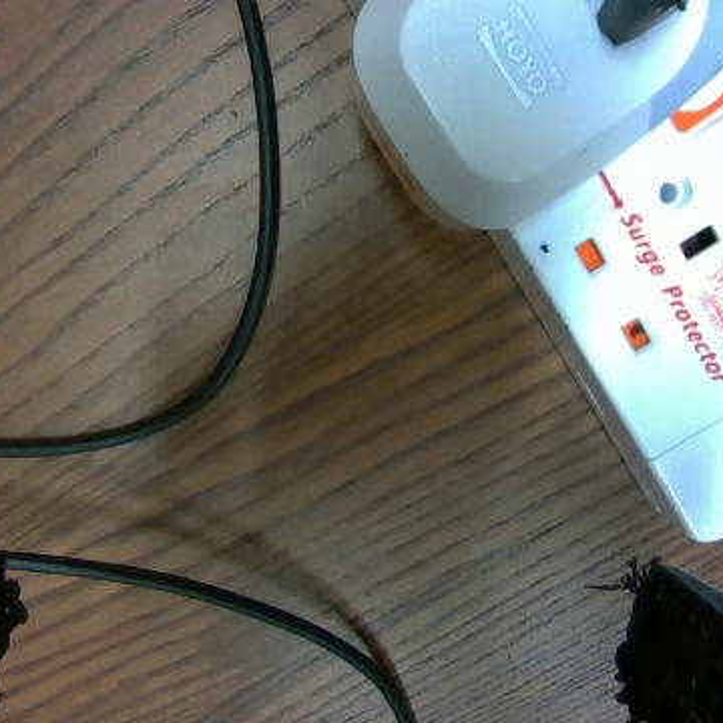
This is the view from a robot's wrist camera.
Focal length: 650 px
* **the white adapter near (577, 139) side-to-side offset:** Right by 4 centimeters
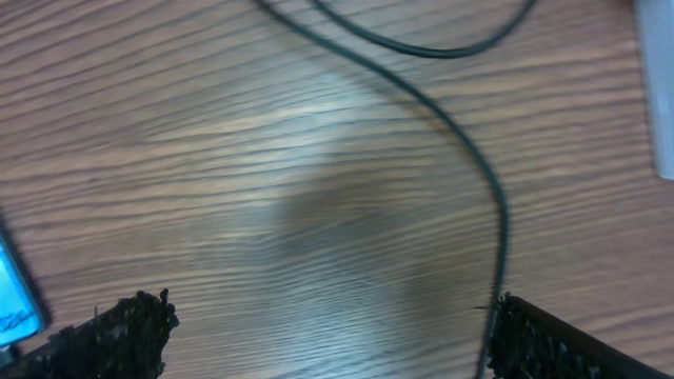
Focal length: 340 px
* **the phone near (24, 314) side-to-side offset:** Left by 20 centimeters
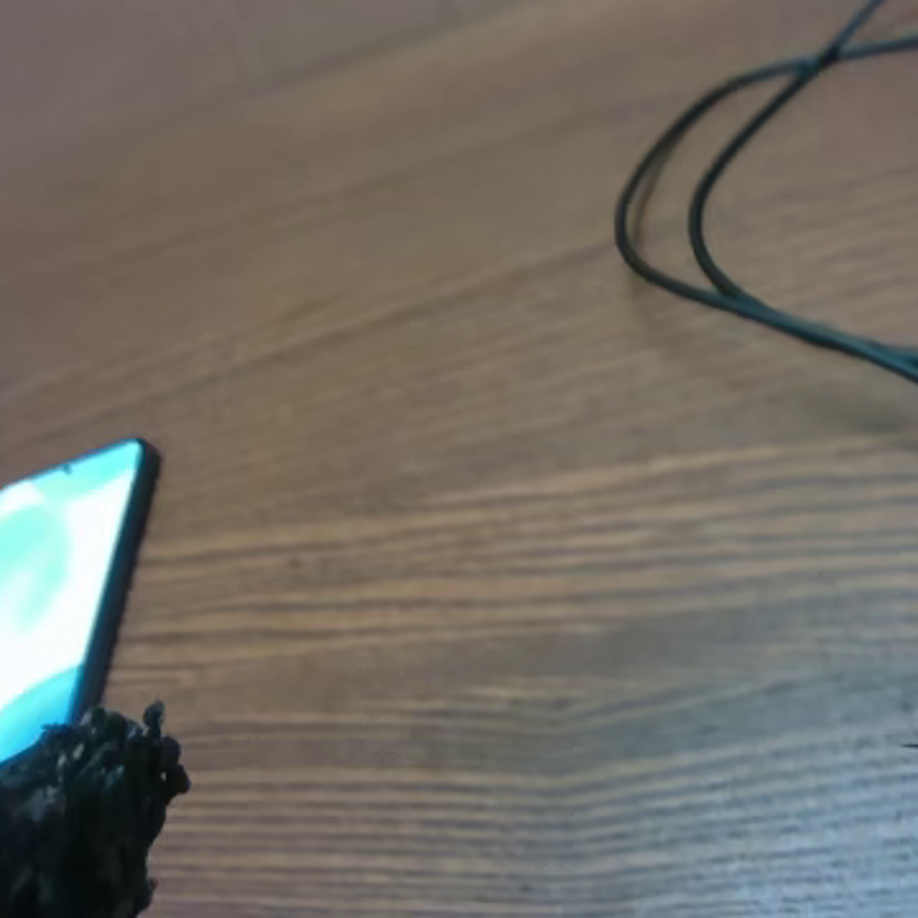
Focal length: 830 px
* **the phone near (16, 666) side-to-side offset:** Left by 18 centimeters
